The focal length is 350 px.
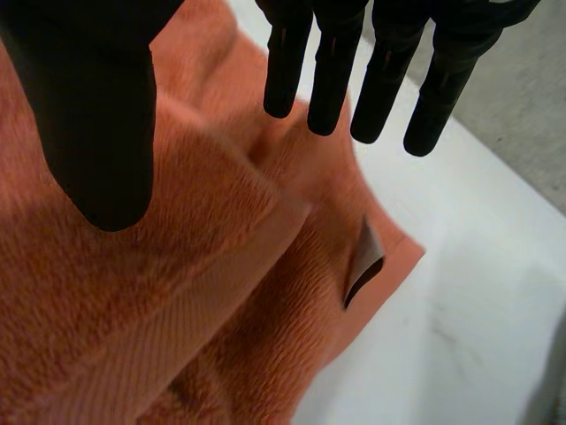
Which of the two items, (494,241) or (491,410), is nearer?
(491,410)

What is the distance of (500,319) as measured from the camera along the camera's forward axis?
22.9 cm

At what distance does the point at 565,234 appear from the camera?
424mm

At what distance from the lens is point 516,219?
0.37 metres

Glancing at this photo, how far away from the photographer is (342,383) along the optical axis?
0.15 meters

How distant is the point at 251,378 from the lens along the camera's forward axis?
0.12 metres

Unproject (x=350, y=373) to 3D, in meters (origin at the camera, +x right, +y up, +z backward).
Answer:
(0.031, -0.071, -0.151)

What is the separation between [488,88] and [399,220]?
0.34 meters

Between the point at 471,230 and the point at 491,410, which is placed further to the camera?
the point at 471,230

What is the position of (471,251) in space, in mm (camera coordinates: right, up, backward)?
(149, -32, -270)

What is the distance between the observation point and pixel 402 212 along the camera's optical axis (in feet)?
0.85

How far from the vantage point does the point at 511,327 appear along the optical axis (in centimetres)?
23.0

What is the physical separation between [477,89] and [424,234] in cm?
33.3

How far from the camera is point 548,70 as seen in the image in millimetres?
426

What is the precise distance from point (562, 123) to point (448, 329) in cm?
39.8

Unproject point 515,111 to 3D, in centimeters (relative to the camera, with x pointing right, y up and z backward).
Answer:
(31.4, 13.2, -46.1)

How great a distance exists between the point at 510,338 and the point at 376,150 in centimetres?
17.0

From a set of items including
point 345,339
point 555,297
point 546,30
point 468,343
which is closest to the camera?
point 345,339

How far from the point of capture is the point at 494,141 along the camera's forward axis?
0.49 meters

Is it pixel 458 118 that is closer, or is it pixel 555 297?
pixel 555 297

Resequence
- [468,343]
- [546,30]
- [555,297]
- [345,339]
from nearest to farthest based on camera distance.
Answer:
[345,339] → [468,343] → [555,297] → [546,30]

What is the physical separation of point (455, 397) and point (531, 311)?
0.13m

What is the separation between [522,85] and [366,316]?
440 mm
